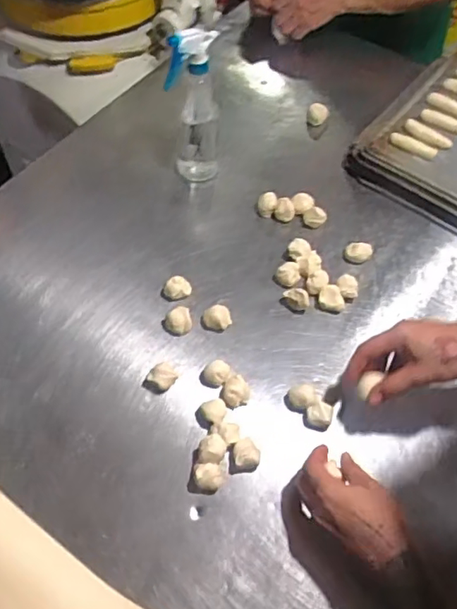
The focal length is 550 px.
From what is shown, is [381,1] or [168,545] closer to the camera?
[168,545]

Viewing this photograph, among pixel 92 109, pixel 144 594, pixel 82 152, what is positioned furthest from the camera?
pixel 92 109

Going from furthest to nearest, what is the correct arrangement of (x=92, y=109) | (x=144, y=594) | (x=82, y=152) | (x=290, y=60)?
(x=92, y=109) > (x=290, y=60) > (x=82, y=152) > (x=144, y=594)

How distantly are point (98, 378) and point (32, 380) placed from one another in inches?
3.39

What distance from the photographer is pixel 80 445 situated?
671mm

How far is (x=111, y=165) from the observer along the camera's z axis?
3.022 ft

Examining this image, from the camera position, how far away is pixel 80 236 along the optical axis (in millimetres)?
837

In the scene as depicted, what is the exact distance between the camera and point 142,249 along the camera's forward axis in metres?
0.834

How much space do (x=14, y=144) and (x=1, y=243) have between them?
66.5 centimetres

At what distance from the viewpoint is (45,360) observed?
2.390 feet

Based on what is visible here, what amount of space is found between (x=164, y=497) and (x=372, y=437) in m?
0.262

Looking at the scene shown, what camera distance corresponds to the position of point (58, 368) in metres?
0.722

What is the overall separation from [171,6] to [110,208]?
1.549ft

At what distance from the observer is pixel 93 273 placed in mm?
800

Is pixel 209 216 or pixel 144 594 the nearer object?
pixel 144 594

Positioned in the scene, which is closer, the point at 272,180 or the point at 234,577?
the point at 234,577

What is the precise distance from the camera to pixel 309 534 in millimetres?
617

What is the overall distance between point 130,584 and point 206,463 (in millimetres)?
151

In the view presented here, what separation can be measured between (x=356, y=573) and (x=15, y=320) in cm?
53.6

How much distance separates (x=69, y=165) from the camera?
3.000 ft

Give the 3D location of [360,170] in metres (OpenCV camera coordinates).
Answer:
(0.209, -0.213, 0.885)

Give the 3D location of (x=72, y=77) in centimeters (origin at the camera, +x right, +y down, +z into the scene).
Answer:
(-32.0, -46.5, 113.9)

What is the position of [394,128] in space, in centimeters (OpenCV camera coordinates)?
(25.9, -27.4, 87.4)
